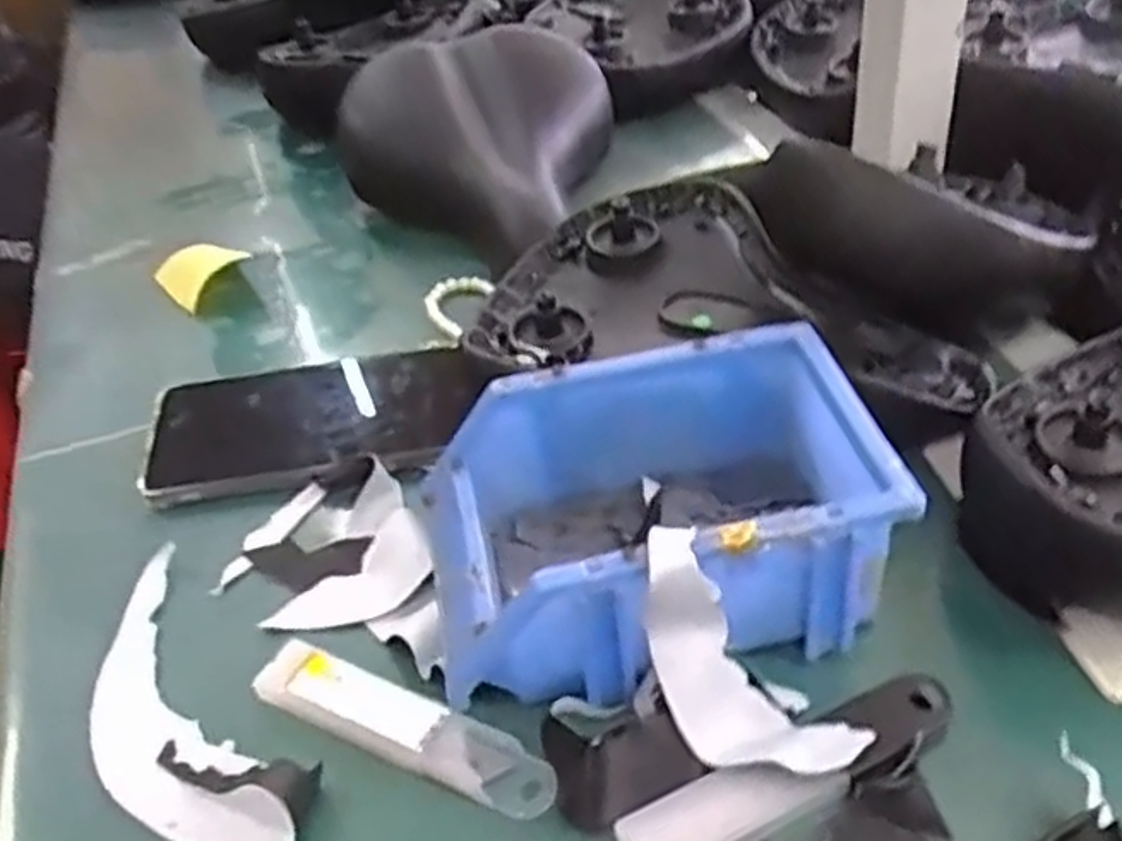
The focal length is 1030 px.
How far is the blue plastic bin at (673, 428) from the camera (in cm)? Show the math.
Edge pixels: (437, 587), (925, 494)
Actual size ≈ 20.0 cm
Size in pixels = √((925 - 437)² + (587 - 494)²) = 497 px
Distance from the camera = focal length × actual size / size in pixels = 1030 × 20.0 / 497 = 41.4 cm
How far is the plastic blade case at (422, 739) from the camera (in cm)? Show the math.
Edge pixels: (266, 663), (556, 797)
Actual size ≈ 11.9 cm
Size in pixels = √((556 - 266)² + (797 - 663)²) = 319 px
Distance from the camera = focal length × actual size / size in pixels = 1030 × 11.9 / 319 = 38.4 cm
